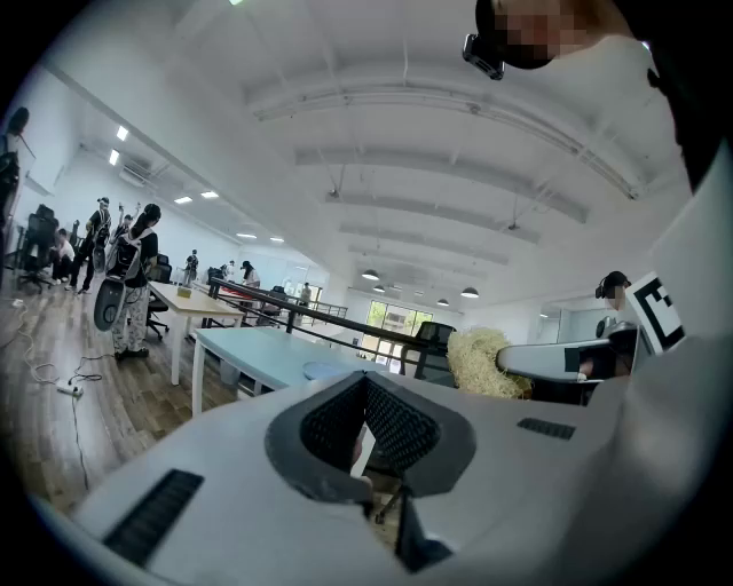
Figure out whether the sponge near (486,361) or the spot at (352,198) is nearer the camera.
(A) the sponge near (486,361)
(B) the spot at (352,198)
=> (A) the sponge near (486,361)
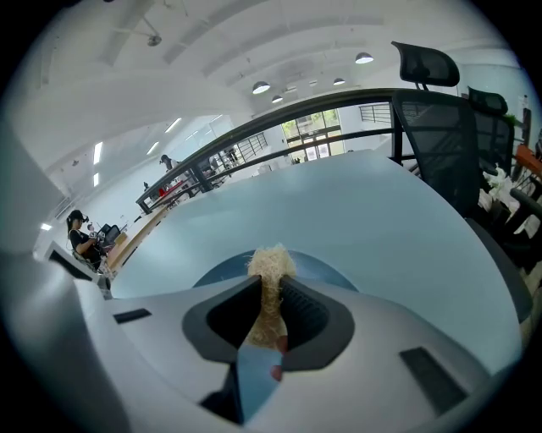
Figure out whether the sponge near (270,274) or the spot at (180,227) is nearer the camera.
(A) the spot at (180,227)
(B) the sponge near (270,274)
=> (B) the sponge near (270,274)
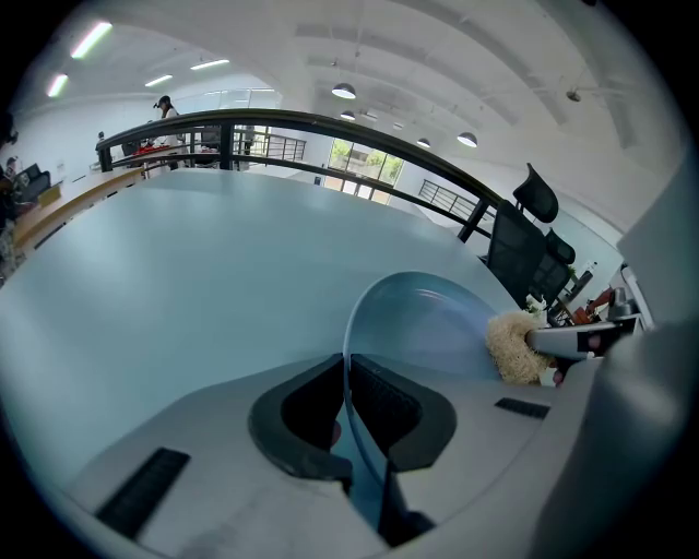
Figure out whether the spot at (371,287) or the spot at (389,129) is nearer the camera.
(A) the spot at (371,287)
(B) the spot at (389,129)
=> (A) the spot at (371,287)
